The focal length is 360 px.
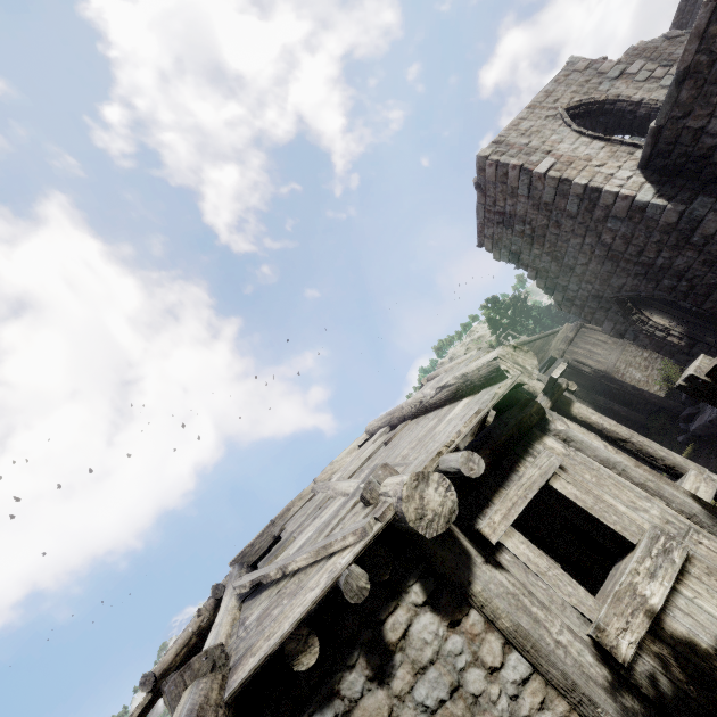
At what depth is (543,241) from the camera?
1327cm

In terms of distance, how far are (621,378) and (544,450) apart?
18.8m

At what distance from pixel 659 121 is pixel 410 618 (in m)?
12.5

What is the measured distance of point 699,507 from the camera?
3819 millimetres

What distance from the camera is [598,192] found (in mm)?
10528

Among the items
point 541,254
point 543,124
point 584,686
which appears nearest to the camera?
point 584,686

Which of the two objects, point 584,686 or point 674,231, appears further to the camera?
point 674,231

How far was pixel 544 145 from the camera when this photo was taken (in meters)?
11.8

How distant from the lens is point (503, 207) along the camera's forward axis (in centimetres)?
1337

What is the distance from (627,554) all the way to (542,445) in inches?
52.5

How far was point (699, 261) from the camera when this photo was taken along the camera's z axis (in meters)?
10.0

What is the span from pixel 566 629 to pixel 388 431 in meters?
5.49

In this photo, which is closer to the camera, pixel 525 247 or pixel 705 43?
pixel 705 43

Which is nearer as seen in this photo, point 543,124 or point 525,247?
point 543,124

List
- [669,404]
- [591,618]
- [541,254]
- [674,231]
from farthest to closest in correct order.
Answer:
[669,404]
[541,254]
[674,231]
[591,618]

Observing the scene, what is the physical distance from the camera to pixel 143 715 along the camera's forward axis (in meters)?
7.65

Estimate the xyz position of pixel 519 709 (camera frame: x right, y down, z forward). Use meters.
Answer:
(1.32, 2.87, 2.96)

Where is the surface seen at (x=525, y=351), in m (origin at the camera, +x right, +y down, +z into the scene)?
(2.15, -0.09, 4.67)

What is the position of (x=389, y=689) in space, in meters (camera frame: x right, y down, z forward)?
(0.28, 2.87, 3.15)

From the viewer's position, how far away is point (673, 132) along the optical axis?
9.22m

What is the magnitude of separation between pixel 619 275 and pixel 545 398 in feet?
24.4

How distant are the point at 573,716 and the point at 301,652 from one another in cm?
224

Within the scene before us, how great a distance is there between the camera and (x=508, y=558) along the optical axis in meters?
3.81
